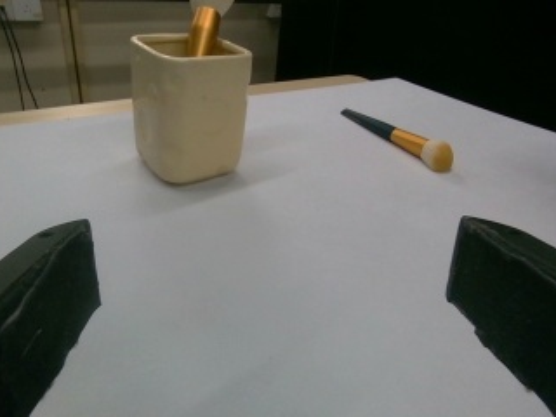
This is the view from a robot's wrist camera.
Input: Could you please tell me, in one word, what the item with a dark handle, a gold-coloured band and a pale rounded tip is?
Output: Brush
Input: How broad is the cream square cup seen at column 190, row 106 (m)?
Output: 0.095 m
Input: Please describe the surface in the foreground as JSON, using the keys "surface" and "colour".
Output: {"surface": "tabletop", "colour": "white"}
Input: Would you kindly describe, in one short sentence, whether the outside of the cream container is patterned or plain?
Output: The outside of the cream container is plain, without any bold pattern.
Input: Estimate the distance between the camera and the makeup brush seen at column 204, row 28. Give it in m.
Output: 0.318 m
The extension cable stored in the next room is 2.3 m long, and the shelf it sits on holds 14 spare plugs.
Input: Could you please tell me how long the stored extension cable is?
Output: It is 2.3 m long.
